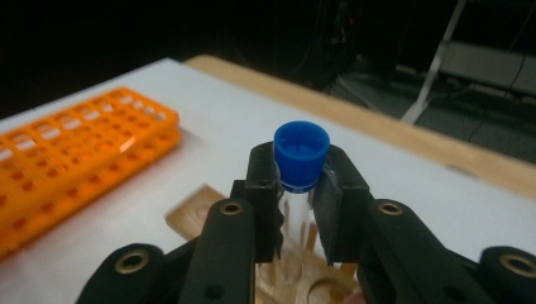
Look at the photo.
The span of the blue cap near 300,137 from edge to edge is 1.4 cm.
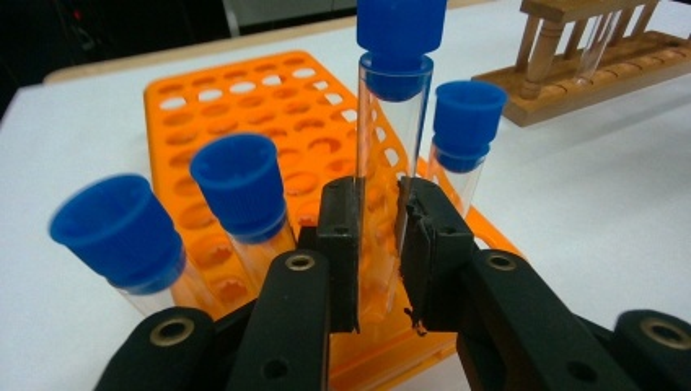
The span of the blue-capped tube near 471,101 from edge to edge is 1.2 cm.
